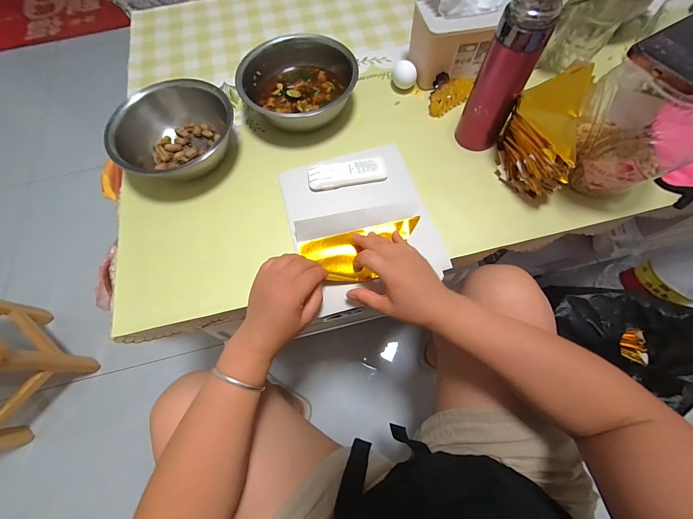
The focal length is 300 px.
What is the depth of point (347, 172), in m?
0.467
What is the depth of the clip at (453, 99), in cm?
53.2
